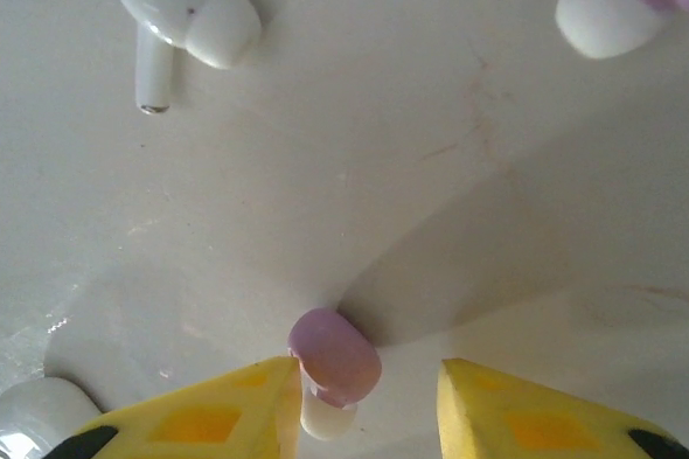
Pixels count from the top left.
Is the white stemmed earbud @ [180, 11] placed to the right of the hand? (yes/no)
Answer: No
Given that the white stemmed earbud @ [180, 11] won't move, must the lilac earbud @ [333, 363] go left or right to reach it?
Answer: left
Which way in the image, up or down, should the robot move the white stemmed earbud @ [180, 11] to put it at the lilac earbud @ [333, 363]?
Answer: down
